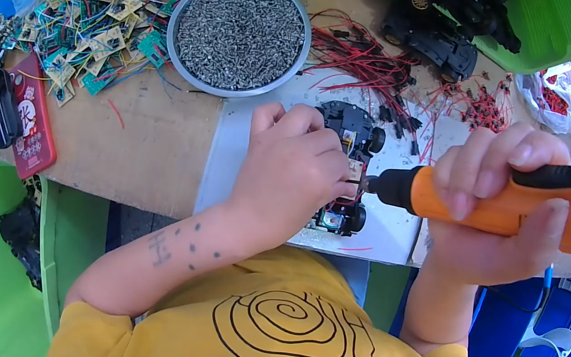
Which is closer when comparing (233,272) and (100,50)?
(100,50)

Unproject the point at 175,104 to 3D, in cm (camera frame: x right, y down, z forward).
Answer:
(-12.3, -8.4, 28.8)

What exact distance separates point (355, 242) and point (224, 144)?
0.196 meters

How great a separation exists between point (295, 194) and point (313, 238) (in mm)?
143

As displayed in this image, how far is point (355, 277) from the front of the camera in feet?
1.461

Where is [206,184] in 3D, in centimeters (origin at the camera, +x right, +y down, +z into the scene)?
(-8.8, 0.7, 30.0)

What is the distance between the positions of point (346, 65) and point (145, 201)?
283mm

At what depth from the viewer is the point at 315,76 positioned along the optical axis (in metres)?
0.309

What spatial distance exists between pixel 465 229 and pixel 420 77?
0.917ft

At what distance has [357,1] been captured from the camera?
0.311m

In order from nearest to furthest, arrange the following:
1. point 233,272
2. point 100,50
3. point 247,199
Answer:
point 247,199, point 100,50, point 233,272

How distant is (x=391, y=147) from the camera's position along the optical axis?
1.084 feet

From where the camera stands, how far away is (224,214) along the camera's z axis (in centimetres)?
21.4

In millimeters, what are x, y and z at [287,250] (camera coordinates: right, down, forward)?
(3, 103, 389)

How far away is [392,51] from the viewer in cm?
32.2

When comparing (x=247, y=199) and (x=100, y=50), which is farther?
(x=100, y=50)

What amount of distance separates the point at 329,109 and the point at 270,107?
10.0cm

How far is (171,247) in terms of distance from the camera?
0.212 metres

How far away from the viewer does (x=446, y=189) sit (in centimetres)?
12.5

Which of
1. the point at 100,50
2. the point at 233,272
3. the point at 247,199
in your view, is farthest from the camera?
the point at 233,272

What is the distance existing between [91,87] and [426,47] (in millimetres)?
420

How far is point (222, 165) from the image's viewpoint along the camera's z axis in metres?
0.301
